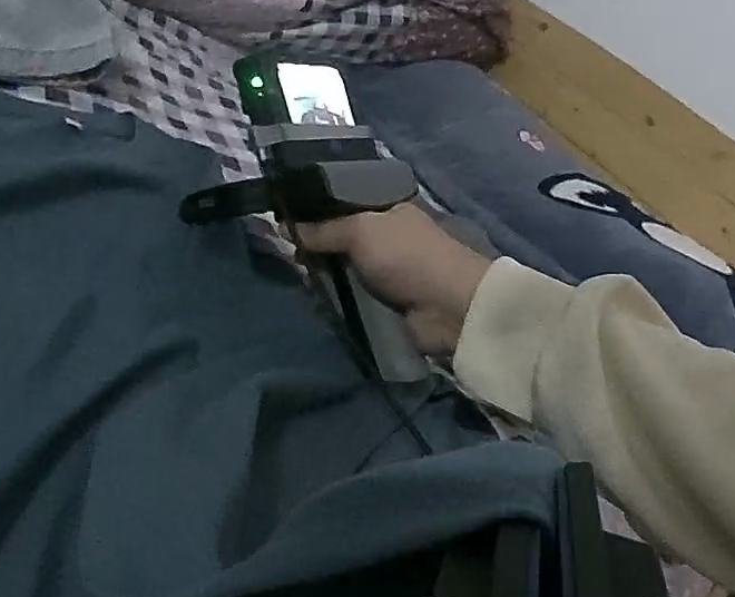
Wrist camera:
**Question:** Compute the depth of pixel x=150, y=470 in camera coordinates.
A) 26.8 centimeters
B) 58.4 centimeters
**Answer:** A) 26.8 centimeters

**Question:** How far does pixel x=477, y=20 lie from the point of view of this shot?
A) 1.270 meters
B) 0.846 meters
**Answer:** A) 1.270 meters

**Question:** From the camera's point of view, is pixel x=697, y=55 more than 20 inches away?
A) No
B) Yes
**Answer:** B) Yes

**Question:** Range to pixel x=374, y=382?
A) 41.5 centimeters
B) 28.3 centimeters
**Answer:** A) 41.5 centimeters

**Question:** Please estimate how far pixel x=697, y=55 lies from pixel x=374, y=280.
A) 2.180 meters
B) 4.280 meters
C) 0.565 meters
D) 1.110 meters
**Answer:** D) 1.110 meters

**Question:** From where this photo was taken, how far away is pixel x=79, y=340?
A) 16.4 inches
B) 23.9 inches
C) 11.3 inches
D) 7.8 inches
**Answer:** C) 11.3 inches

